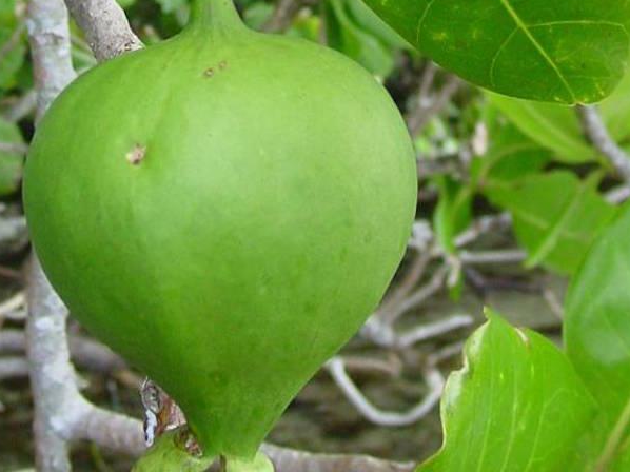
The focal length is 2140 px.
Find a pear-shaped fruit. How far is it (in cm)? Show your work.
Location: (221, 216)
Endpoints: (217, 26), (229, 454)
Apparent span = √((229 - 217)² + (454 - 26)²) = 428 px
Physical span ≈ 10.0 cm
Depth = focal length × physical span / apparent span = 2140 × 10.0 / 428 = 50.0 cm
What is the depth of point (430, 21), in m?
0.60
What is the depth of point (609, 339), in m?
0.77
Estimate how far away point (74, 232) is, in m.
0.50
